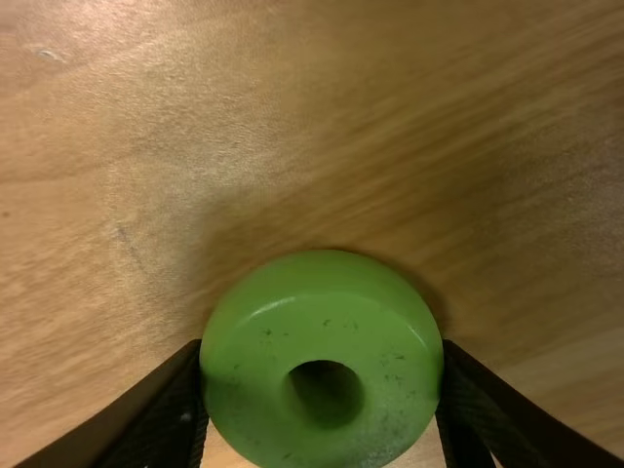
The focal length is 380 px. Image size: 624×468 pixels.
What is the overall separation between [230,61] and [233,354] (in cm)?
5.9

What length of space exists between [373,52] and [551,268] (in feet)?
0.21

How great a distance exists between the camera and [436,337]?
3.24 inches

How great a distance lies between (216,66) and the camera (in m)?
0.07

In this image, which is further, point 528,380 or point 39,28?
point 528,380

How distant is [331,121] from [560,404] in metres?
0.10

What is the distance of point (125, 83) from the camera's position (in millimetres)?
76

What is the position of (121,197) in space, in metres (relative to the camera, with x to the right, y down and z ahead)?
(-0.043, -0.008, 0.084)

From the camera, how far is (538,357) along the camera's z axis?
97mm

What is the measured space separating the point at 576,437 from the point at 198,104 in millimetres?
87

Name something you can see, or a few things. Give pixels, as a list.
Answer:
- light green ring (320, 329)

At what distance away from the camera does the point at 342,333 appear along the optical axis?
7.8 cm

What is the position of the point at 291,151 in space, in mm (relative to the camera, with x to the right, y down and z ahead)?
(-5, -17, 81)

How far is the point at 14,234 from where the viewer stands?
8.7 cm

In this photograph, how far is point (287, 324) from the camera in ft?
0.25

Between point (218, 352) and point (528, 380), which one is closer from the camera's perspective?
point (218, 352)

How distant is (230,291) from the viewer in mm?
87

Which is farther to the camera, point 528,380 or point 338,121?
point 528,380
